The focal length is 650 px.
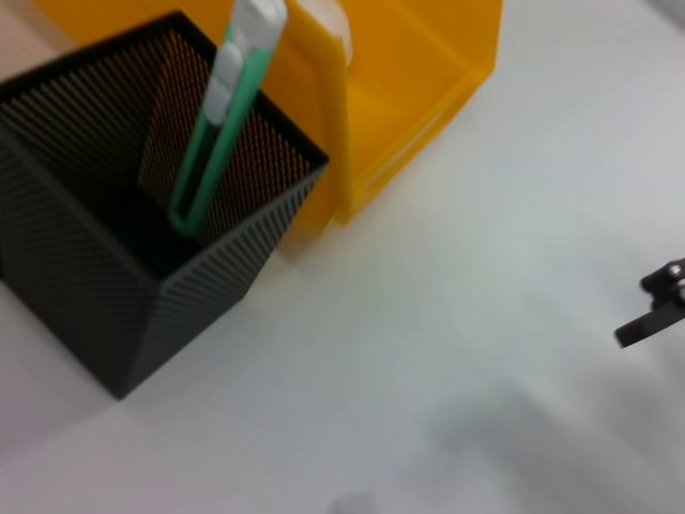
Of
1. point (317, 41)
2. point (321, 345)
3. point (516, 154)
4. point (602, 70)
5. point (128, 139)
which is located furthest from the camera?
point (602, 70)

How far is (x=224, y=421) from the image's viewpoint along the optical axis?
26.8cm

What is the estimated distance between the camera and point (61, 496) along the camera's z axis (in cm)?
23.4

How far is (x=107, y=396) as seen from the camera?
0.26 metres

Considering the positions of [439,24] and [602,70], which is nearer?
[439,24]

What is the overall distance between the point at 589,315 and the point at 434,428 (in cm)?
13.2

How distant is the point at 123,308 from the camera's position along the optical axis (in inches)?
7.67

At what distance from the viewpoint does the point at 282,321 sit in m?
0.30

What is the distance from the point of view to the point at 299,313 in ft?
1.00

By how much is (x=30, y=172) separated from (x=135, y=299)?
1.72 inches

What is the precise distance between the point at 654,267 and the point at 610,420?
12.2cm

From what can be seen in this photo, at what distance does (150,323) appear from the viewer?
0.632ft

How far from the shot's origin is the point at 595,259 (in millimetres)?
401

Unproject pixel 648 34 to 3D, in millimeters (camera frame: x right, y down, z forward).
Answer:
(269, -194, 567)

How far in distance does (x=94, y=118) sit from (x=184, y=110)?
3.2cm

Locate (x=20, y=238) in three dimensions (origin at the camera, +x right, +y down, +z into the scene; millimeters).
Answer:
(-103, -7, 215)

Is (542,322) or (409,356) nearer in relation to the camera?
(409,356)

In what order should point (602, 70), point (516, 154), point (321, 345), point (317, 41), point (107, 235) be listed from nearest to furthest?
point (107, 235)
point (317, 41)
point (321, 345)
point (516, 154)
point (602, 70)

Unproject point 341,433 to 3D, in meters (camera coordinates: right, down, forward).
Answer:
(0.003, 0.076, 0.285)

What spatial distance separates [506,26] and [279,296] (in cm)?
30.8

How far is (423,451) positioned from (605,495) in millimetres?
99

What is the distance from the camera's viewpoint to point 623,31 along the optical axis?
1.814 ft

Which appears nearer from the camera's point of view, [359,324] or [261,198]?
[261,198]
